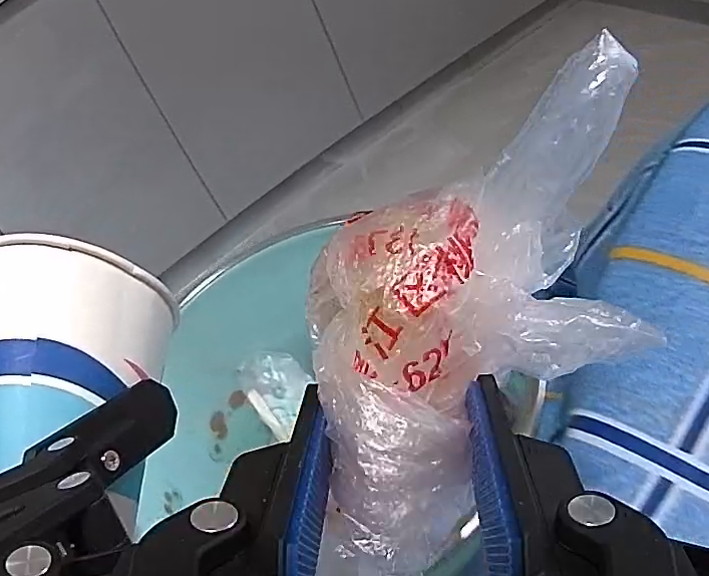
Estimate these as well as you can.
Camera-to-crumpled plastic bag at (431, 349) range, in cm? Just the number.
11.4
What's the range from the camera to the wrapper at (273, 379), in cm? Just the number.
35.6
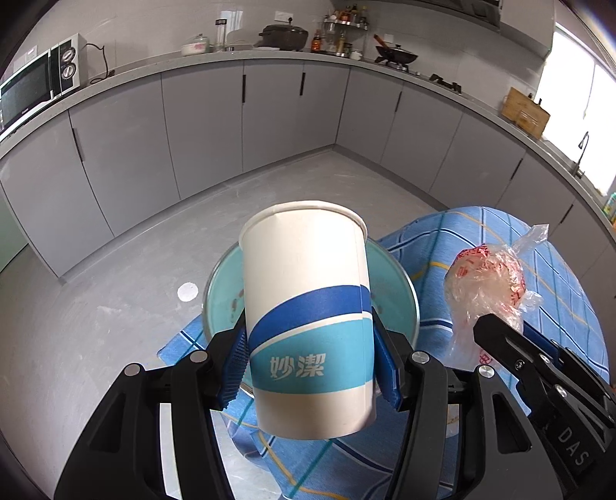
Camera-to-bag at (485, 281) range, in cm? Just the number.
10.6
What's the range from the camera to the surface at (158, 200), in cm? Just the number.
95.3
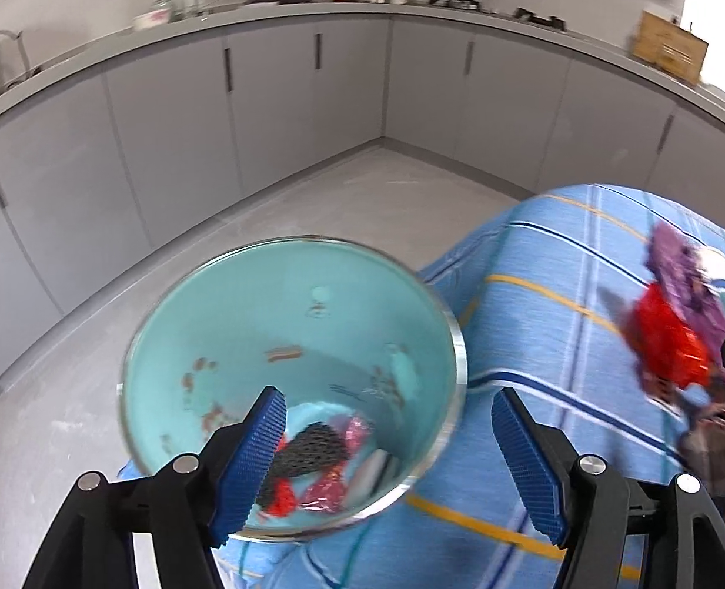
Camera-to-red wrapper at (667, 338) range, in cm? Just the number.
16.4
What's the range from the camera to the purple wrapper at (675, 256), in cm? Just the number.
16.1
